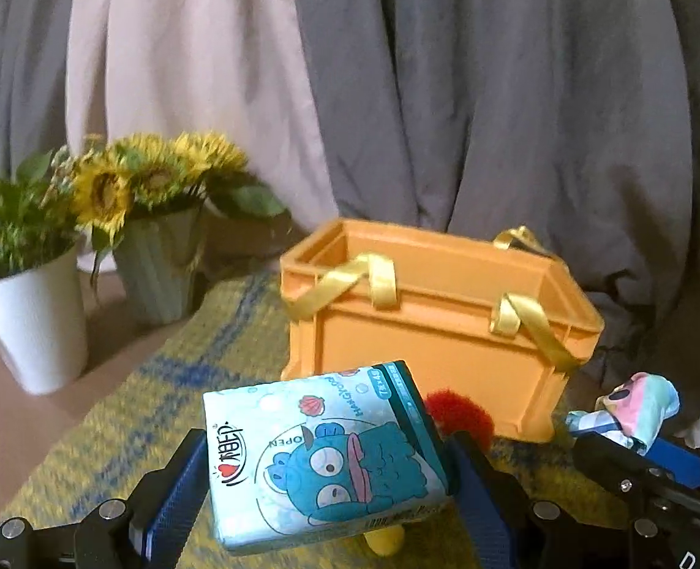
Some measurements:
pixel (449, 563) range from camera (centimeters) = 21
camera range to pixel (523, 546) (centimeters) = 6
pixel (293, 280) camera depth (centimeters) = 32
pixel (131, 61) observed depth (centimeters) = 46
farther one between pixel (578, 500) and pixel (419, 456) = pixel (578, 500)
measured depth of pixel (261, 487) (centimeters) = 9
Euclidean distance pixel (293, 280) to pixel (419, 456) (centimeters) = 24
